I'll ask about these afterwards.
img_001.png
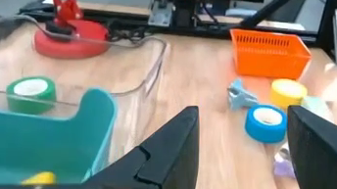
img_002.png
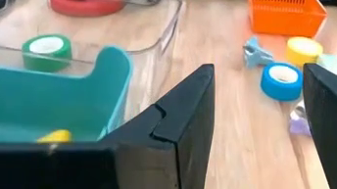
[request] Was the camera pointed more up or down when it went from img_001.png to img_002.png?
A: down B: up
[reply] A
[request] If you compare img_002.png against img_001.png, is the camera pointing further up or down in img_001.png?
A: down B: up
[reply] B
